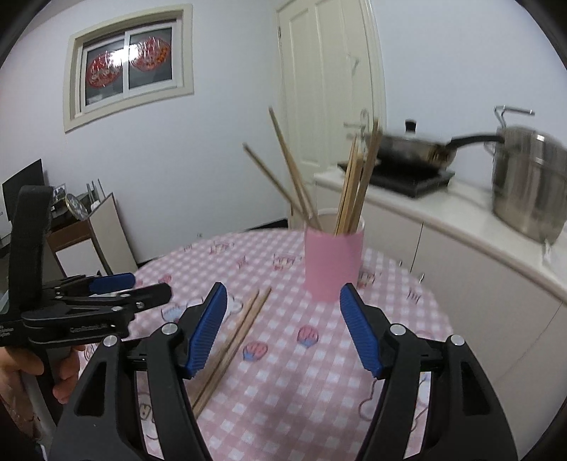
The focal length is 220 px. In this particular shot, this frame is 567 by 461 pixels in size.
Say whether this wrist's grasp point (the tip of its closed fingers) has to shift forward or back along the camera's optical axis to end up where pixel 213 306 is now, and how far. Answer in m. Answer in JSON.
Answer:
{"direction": "back", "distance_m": 0.033}

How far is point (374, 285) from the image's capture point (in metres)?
0.317

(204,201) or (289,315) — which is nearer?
(289,315)

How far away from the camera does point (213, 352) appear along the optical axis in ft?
0.750

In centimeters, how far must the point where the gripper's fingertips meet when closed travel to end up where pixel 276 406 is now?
14.1

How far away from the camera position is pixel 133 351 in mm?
63

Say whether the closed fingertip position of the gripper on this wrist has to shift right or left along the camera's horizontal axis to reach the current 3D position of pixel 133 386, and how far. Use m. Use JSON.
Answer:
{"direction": "left", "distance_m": 0.059}

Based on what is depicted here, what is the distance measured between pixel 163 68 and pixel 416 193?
5.772 ft

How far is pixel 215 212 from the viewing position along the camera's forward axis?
1681mm

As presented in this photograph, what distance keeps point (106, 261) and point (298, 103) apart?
5.073ft

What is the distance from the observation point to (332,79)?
1023 mm

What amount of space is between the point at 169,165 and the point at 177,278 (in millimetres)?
1302

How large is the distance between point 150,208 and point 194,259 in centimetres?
128.2

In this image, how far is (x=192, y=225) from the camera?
5.315 feet

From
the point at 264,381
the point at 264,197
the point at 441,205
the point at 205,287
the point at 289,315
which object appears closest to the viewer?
the point at 264,381

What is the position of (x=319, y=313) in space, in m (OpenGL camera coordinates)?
(0.050, -0.111, -0.279)

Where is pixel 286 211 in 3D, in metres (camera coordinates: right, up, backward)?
(0.035, 0.178, -1.964)

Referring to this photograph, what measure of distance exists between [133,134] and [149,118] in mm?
160

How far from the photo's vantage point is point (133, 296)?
0.130 meters

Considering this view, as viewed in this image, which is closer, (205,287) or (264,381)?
(264,381)

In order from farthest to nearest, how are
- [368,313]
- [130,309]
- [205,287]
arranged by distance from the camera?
[205,287] → [130,309] → [368,313]

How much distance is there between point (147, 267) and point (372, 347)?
0.456 meters

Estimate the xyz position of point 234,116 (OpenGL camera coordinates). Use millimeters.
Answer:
(-354, 857, -1455)

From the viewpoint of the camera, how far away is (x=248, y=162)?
165.0cm

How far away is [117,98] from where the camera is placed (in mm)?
1027

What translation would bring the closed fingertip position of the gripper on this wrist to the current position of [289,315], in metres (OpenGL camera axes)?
(0.008, -0.076, -0.153)

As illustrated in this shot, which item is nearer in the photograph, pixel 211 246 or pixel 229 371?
pixel 229 371
